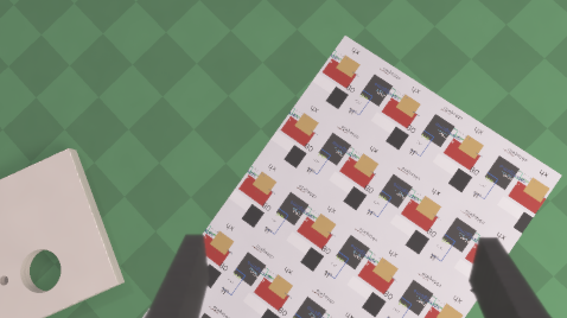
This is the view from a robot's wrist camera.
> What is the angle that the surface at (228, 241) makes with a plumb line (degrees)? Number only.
90
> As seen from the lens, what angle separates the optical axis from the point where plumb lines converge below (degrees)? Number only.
12
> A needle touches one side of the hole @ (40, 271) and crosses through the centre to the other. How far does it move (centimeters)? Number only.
4
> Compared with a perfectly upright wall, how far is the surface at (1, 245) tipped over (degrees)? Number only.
90
